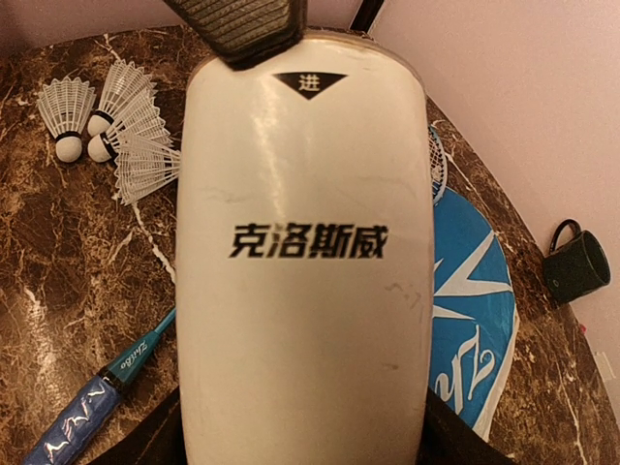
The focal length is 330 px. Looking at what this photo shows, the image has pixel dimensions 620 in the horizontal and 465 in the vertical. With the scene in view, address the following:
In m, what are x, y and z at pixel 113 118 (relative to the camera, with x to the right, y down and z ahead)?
(-0.185, -0.113, 0.279)

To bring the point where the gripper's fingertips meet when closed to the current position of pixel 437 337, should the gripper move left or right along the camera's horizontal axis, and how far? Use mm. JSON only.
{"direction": "right", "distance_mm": 125}

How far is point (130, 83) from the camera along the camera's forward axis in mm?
277

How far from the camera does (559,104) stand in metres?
0.374

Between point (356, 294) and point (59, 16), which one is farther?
point (59, 16)

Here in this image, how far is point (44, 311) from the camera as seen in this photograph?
0.640 feet

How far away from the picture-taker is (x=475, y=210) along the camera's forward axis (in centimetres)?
38.4

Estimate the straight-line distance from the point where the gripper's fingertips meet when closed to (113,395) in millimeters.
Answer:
151

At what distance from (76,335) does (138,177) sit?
14.1 centimetres

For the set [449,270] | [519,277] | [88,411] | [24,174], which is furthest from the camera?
[519,277]

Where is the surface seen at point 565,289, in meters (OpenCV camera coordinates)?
(0.384, 0.081, 0.372)

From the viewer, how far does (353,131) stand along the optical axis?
0.056 m

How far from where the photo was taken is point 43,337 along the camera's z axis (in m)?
0.186

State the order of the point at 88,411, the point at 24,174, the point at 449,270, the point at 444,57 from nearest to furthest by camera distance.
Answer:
the point at 88,411 < the point at 24,174 < the point at 449,270 < the point at 444,57

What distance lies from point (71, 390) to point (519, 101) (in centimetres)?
66.1

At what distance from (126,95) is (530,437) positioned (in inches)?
22.60

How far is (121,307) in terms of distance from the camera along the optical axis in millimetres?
221

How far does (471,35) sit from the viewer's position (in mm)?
457

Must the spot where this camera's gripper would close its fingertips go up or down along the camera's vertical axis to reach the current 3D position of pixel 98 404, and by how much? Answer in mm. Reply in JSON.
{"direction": "down", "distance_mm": 56}

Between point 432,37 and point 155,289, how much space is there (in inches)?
24.43

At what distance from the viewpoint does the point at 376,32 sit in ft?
2.058

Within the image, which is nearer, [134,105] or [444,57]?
[134,105]

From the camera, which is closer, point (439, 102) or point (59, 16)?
point (59, 16)

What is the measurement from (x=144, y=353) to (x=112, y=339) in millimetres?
35

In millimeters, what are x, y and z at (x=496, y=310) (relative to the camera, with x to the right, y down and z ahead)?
(212, 84, 311)

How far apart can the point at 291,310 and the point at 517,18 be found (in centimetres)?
59.6

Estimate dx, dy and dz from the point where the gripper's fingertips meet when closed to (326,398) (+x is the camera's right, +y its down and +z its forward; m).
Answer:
(0.004, -0.023, -0.040)
